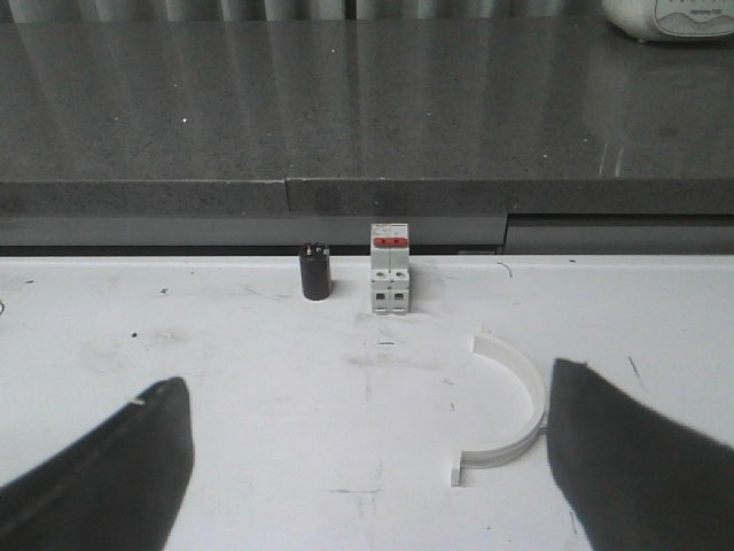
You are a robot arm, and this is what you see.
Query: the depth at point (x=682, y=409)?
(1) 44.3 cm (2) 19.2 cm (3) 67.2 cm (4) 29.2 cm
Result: (1) 44.3 cm
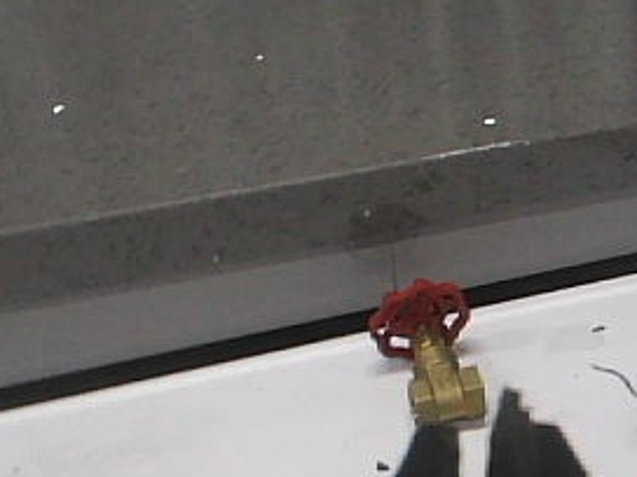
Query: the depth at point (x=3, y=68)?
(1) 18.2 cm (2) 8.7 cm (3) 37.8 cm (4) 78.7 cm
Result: (4) 78.7 cm
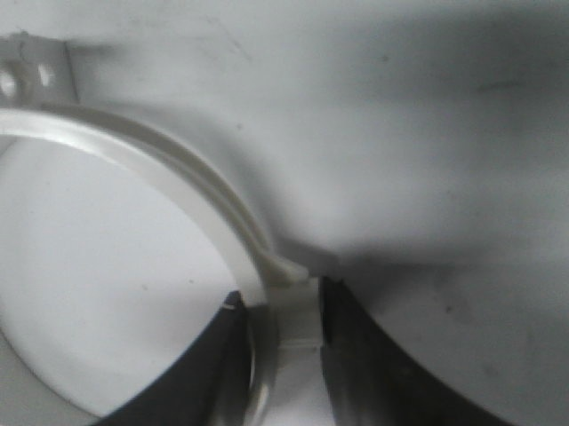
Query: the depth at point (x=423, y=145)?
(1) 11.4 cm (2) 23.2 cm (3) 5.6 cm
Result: (1) 11.4 cm
